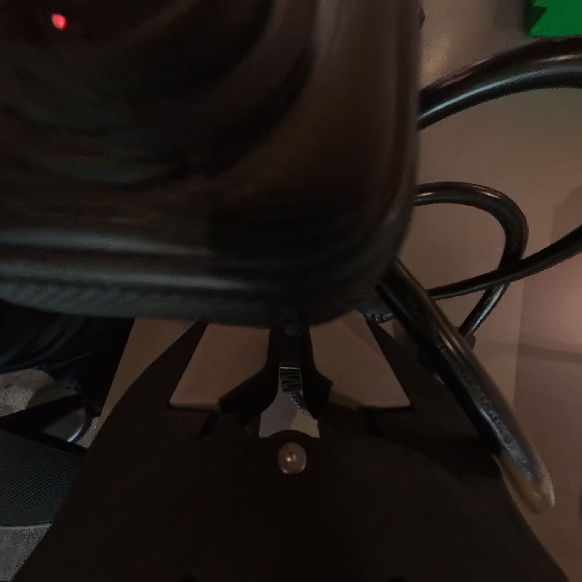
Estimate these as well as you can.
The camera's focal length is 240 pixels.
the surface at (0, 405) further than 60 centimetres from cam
Yep.
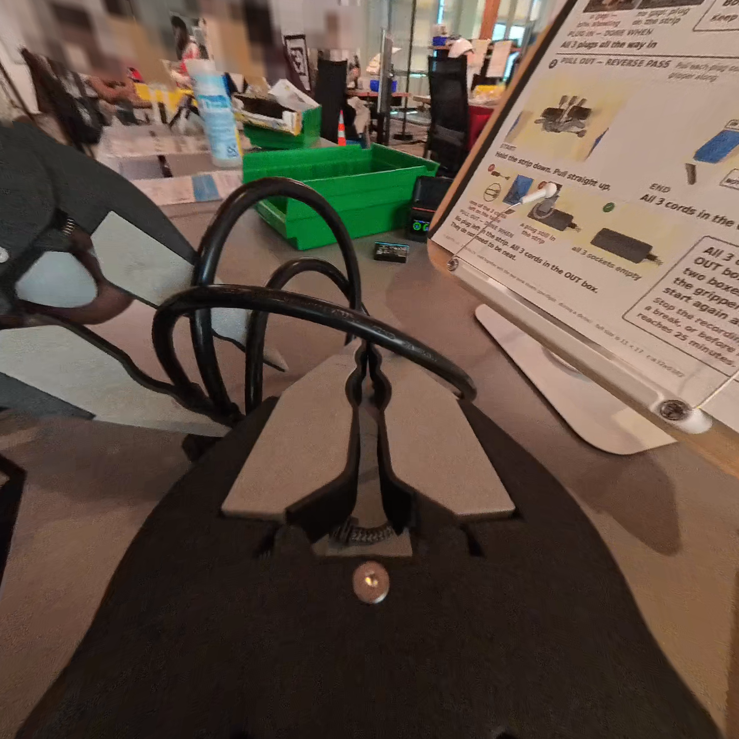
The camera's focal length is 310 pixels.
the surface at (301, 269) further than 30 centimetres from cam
Nope.
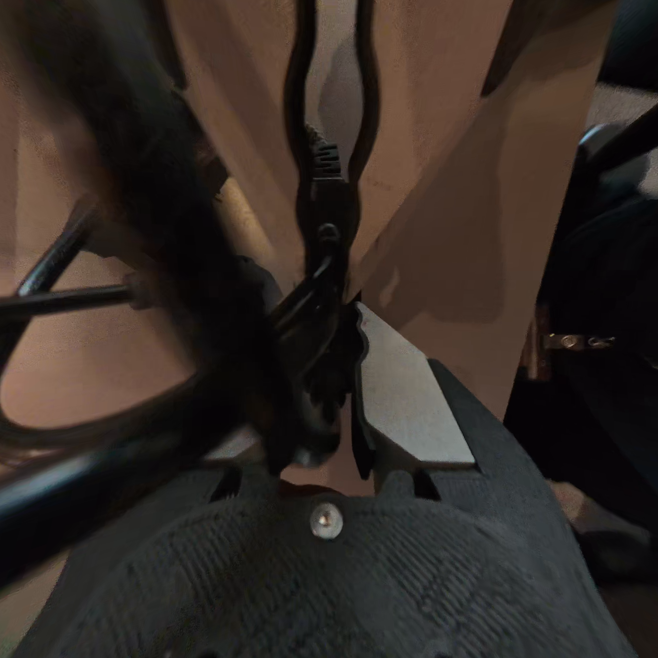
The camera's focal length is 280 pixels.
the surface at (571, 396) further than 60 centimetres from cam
Nope.
